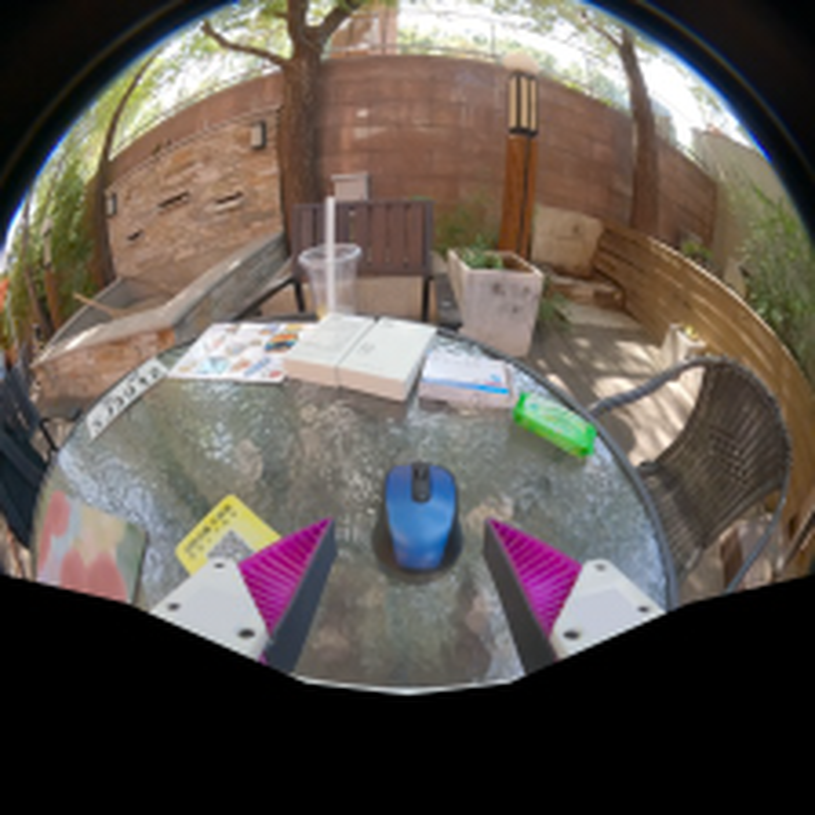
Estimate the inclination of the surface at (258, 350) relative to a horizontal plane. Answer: approximately 0 degrees
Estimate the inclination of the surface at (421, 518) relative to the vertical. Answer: approximately 84 degrees
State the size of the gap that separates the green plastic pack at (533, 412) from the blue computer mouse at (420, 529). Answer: approximately 4.2 in
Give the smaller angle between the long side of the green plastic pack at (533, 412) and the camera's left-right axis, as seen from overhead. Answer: approximately 34 degrees
